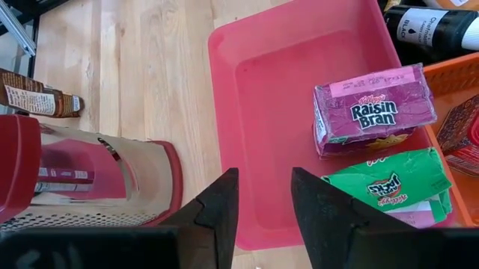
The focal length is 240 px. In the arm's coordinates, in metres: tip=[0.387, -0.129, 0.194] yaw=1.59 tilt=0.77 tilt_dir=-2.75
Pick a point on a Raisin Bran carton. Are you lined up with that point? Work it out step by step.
Raisin Bran carton: pixel (375, 116)
Going straight down, the gripper lands at: (305, 204)
Gap right in the picture ≈ 0.062 m
Gap up in the picture ≈ 0.048 m
Picture right, in the arm's axes = (cos(yaw), sin(yaw)) = (cos(1.59), sin(1.59)) = (-0.019, 1.000)
Picture up, in the arm's axes = (-sin(yaw), cos(yaw)) = (-1.000, -0.019)
Move = gap right × picture right + gap up × picture up = 0.062 × (-0.019, 1.000) + 0.048 × (-1.000, -0.019) = (-0.049, 0.061) m
Target = tip + move = (0.387, -0.129) + (-0.049, 0.061) = (0.338, -0.068) m
Length of the move = √((-0.049)² + 0.061²) = 0.078 m
Lined up (within 0.02 m)? 0.078 ≥ 0.02, so no
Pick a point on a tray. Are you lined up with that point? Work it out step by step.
Tray: pixel (247, 134)
Going straight down, the gripper lands at: (305, 204)
Gap right in the picture ≈ -0.066 m
Gap up in the picture ≈ 0.090 m
Picture right, in the arm's axes = (cos(yaw), sin(yaw)) = (cos(1.59), sin(1.59)) = (-0.019, 1.000)
Picture up, in the arm's axes = (-sin(yaw), cos(yaw)) = (-1.000, -0.019)
Move = gap right × picture right + gap up × picture up = -0.066 × (-0.019, 1.000) + 0.090 × (-1.000, -0.019) = (-0.089, -0.068) m
Target = tip + move = (0.387, -0.129) + (-0.089, -0.068) = (0.298, -0.197) m
Length of the move = √((-0.089)² + (-0.068)²) = 0.112 m
Lined up (within 0.02 m)? 0.112 ≥ 0.02, so no
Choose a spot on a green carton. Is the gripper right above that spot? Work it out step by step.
Green carton: pixel (389, 186)
Going straight down, the gripper lands at: (305, 204)
Gap right in the picture ≈ 0.063 m
Gap up in the picture ≈ 0.002 m
Picture right, in the arm's axes = (cos(yaw), sin(yaw)) = (cos(1.59), sin(1.59)) = (-0.019, 1.000)
Picture up, in the arm's axes = (-sin(yaw), cos(yaw)) = (-1.000, -0.019)
Move = gap right × picture right + gap up × picture up = 0.063 × (-0.019, 1.000) + 0.002 × (-1.000, -0.019) = (-0.003, 0.063) m
Target = tip + move = (0.387, -0.129) + (-0.003, 0.063) = (0.384, -0.066) m
Length of the move = √((-0.003)² + 0.063²) = 0.063 m
Lined up (within 0.02 m)? 0.063 ≥ 0.02, so no
